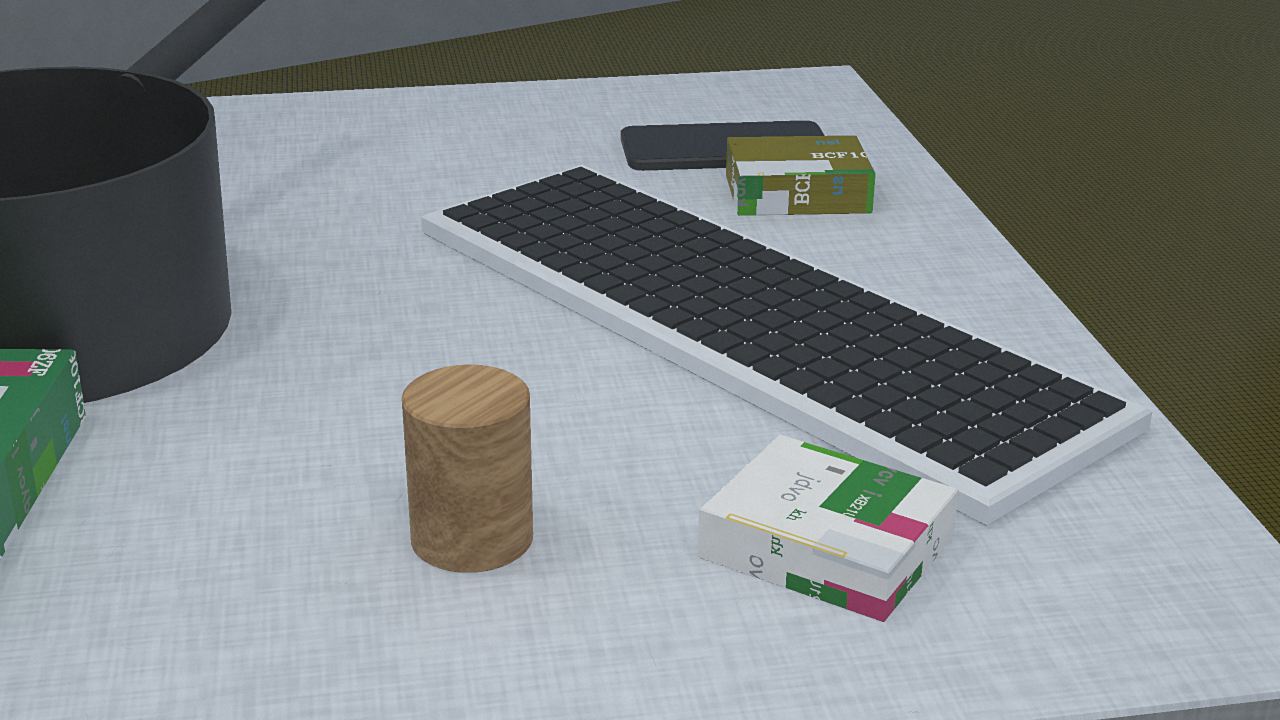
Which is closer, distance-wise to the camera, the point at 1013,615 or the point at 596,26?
the point at 1013,615

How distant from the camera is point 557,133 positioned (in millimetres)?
1217

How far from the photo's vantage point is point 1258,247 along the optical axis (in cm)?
266.5

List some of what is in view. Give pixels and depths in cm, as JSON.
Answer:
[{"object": "phone", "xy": [698, 142], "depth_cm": 118.1}, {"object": "cylinder", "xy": [468, 467], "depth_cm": 71.5}]

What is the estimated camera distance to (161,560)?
74.8 cm

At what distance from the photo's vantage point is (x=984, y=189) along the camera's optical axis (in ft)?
9.396

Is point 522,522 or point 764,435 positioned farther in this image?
point 764,435

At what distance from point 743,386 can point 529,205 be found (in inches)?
9.70

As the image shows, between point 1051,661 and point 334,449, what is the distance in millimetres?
353

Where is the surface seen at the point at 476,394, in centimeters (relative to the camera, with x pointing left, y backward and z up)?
(7.0, -72.9, -1.5)

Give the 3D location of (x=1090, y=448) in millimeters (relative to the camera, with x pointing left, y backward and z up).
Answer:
(-215, -816, -42)

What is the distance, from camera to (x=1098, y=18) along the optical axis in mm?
3735

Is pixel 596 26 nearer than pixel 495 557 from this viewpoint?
No

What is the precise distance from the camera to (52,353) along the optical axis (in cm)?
83.4

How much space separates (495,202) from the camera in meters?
1.061

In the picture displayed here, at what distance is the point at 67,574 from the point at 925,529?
1.209ft

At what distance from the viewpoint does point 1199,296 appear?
2.508 m

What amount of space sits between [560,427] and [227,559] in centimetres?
18.3
